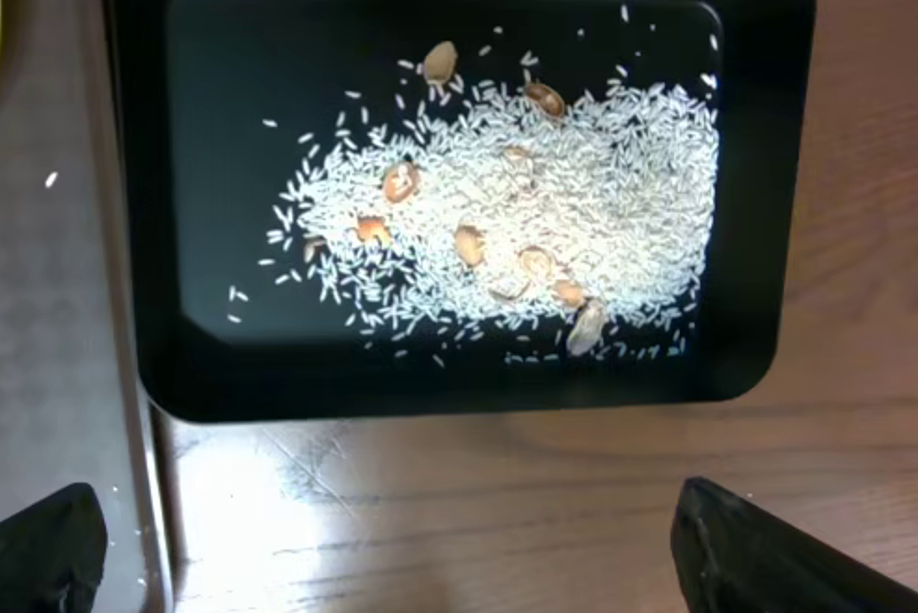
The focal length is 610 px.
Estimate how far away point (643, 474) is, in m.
0.32
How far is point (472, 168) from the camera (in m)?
0.27
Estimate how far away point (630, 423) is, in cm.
31.1
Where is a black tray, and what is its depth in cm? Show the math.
Position in the image: (239, 54)
Opposite edges: (129, 201), (790, 201)
Size in the image = 790 − 129 = 661 px
Real size ≈ 27.6 cm
Distance = focal length × real size ÷ size in the image = 610 × 27.6 ÷ 661 = 25.5 cm
